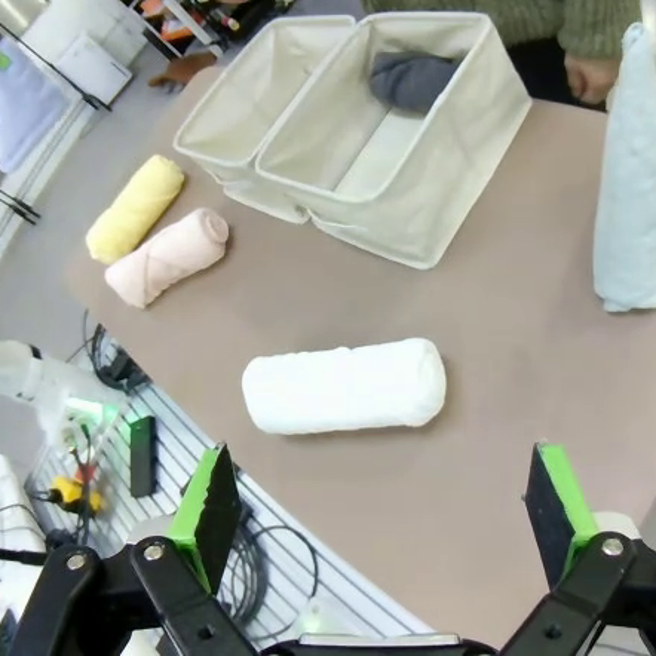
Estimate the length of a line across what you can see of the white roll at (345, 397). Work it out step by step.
True size ~ 8.3 cm
Edges: (340, 349), (349, 430)
Size in the image = sqrt((349 - 340)**2 + (430 - 349)**2) = 81 px
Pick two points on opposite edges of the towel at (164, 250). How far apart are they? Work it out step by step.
True size ~ 8.0 cm
Edges: (155, 235), (183, 278)
Size in the image = sqrt((183 - 155)**2 + (278 - 235)**2) = 51 px
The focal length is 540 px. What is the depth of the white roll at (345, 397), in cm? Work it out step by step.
Depth = focal length * true size / size in the image = 540 * 8.3 / 81 = 55.3 cm
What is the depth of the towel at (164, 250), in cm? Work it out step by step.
Depth = focal length * true size / size in the image = 540 * 8.0 / 51 = 84.7 cm
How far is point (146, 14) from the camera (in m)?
2.90
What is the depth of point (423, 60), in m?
0.66
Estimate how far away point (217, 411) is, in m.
0.69
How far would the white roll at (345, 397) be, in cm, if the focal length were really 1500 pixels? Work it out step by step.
Depth = focal length * true size / size in the image = 1500 * 8.3 / 81 = 153.7 cm
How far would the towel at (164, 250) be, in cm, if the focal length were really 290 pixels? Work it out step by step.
Depth = focal length * true size / size in the image = 290 * 8.0 / 51 = 45.5 cm
